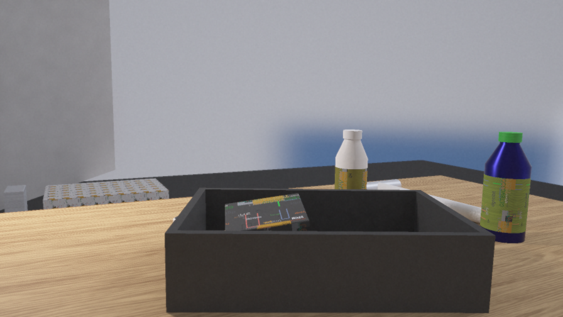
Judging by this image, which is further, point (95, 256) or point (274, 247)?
point (95, 256)

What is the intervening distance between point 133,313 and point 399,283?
24.5 cm

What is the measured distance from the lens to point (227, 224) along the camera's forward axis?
0.465 metres

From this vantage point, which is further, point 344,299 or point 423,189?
point 423,189

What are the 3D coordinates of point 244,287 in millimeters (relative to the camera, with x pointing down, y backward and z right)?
(118, -401, -34)

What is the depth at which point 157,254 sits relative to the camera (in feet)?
1.805

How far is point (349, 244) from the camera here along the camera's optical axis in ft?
1.308

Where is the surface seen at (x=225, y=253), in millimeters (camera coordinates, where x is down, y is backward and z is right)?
(85, -396, -51)

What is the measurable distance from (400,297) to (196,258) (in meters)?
0.191

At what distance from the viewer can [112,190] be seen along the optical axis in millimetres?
2446

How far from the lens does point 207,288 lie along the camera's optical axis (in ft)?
1.314

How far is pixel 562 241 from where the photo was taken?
62.8cm

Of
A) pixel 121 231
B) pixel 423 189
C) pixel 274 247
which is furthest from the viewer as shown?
pixel 423 189

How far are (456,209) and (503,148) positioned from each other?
0.157 m

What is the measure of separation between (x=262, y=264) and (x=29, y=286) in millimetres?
251

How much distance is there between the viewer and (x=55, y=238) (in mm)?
604

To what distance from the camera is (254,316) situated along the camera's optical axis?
39.9cm

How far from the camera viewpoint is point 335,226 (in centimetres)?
59.4

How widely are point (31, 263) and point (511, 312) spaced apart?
1.699 feet

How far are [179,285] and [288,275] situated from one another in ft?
0.327

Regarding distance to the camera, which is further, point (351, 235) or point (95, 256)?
point (95, 256)

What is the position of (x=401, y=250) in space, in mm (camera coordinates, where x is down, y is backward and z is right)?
(84, -401, 110)

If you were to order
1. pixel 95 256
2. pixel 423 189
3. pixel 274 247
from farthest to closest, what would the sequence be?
pixel 423 189
pixel 95 256
pixel 274 247
